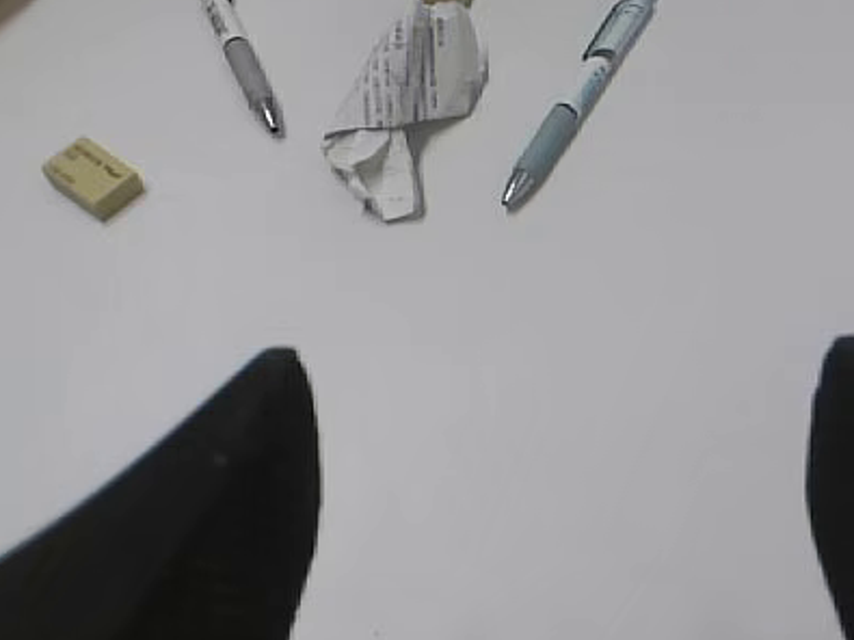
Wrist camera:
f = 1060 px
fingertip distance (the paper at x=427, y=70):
32.4 cm
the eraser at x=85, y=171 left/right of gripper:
left
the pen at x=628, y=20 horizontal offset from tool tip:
right 3.2 cm
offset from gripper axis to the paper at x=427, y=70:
left 5.3 cm, down 5.6 cm
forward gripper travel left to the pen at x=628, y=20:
36.5 cm
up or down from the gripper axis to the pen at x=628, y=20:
down
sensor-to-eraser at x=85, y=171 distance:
41.0 cm
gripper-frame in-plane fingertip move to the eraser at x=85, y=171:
left 18.1 cm, down 8.6 cm
